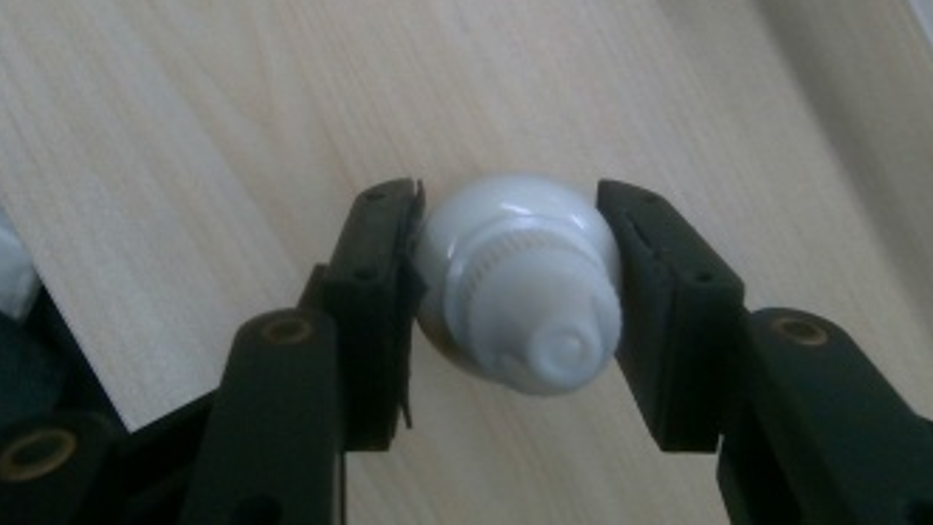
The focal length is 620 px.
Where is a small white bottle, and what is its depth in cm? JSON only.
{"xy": [517, 252], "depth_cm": 7.6}
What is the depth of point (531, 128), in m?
0.147
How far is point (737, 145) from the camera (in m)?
0.151
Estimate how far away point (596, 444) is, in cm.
14.9
